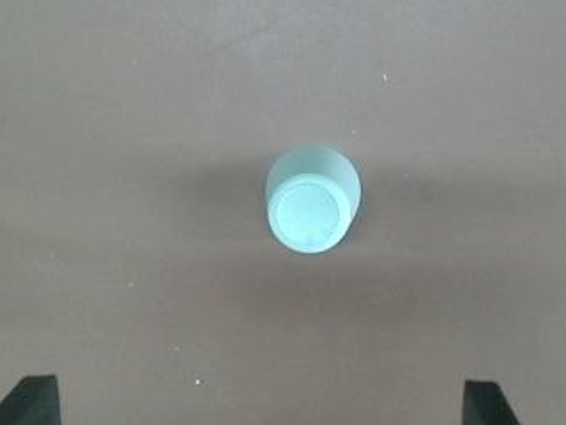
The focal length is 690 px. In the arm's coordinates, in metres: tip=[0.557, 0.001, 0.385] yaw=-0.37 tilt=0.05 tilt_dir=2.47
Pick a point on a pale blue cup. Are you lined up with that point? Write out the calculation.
Pale blue cup: pixel (312, 181)
Spot straight below the gripper: (313, 189)
Gap right in the picture ~ -0.001 m
Gap up in the picture ~ 0.005 m
Picture right, in the arm's axes = (cos(yaw), sin(yaw)) = (cos(-0.37), sin(-0.37)) = (0.932, -0.362)
Picture up, in the arm's axes = (-sin(yaw), cos(yaw)) = (0.362, 0.932)
Move = gap right * picture right + gap up * picture up = -0.001 * (0.932, -0.362) + 0.005 * (0.362, 0.932) = (0.001, 0.005) m
New position = tip + move = (0.557, 0.001) + (0.001, 0.005) = (0.558, 0.006) m
Distance to move = sqrt(0.001**2 + 0.005**2) = 0.005 m
Lined up (within 0.02 m)? 0.005 < 0.02, so yes
